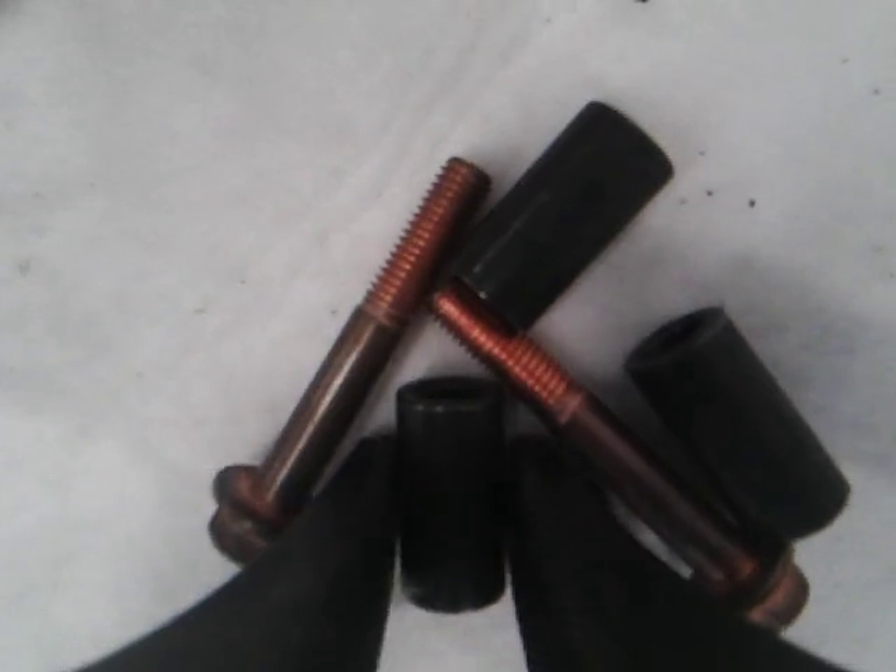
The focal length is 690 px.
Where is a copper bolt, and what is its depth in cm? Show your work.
Position in the image: (259, 497)
Edges: (218, 547), (487, 180)
Span in the image = sqrt((487 - 218)^2 + (547 - 180)^2) = 455 px
True span: about 7.0 cm
Depth = focal length * true span / span in the image = 690 * 7.0 / 455 = 10.6 cm
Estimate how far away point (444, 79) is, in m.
0.117
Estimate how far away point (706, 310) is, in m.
0.107
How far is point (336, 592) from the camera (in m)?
0.072
